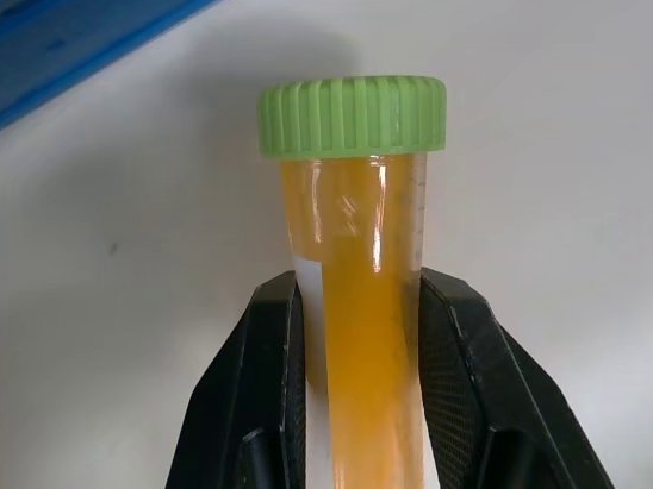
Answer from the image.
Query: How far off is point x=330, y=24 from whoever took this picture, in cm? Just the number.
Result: 10.5
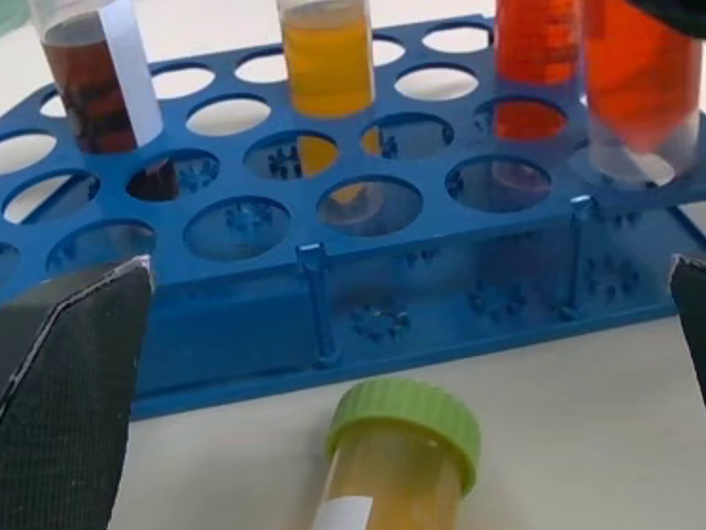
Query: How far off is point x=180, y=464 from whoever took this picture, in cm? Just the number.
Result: 19.3
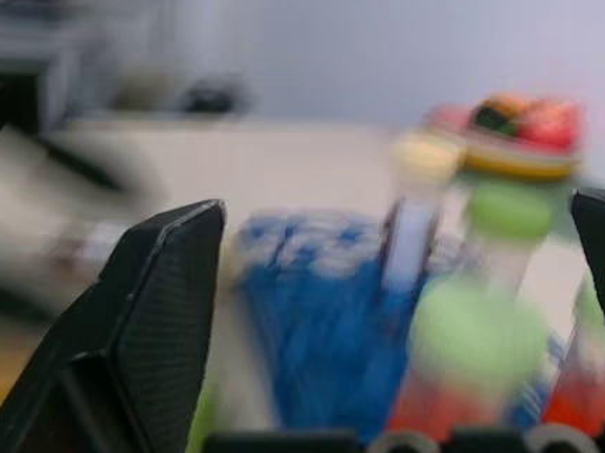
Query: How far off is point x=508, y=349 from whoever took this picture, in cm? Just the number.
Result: 12.6
